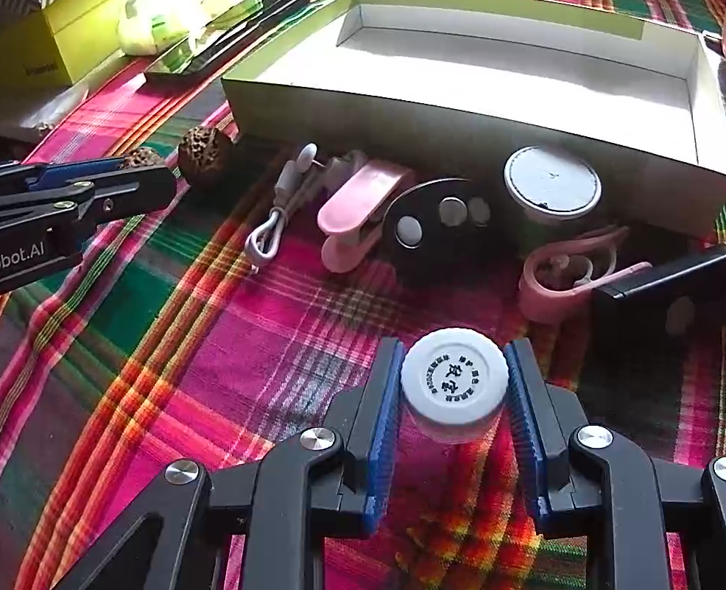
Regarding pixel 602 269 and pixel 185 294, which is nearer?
pixel 602 269

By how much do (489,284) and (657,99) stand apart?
6.52 inches

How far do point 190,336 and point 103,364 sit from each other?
0.045 metres

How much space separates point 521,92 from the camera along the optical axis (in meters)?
0.217

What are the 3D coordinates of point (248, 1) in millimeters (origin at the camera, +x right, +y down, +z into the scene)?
(-128, -281, 373)

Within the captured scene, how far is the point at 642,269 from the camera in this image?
0.130 meters

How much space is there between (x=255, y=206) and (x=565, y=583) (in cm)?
18.9

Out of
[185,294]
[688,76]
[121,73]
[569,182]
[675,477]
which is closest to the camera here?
[675,477]

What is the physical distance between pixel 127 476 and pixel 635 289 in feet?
0.585

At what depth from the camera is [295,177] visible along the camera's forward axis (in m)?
0.185

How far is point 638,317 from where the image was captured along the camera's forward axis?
4.52 inches

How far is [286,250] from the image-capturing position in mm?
184

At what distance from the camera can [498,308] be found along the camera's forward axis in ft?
0.494

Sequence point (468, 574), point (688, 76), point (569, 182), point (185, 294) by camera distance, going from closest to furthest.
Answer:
point (468, 574)
point (569, 182)
point (185, 294)
point (688, 76)

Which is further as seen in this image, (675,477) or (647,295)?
(647,295)

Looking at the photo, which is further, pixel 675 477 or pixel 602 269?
pixel 602 269

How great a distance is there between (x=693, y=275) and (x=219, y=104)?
27.8cm

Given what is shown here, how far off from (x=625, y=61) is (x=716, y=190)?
0.149 m

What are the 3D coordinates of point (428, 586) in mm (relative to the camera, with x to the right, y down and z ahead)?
(14, 81, 105)

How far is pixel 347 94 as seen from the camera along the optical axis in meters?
0.179

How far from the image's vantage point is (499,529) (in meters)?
0.111

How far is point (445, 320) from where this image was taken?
0.152m

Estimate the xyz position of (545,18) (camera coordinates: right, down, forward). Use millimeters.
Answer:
(109, -173, 228)
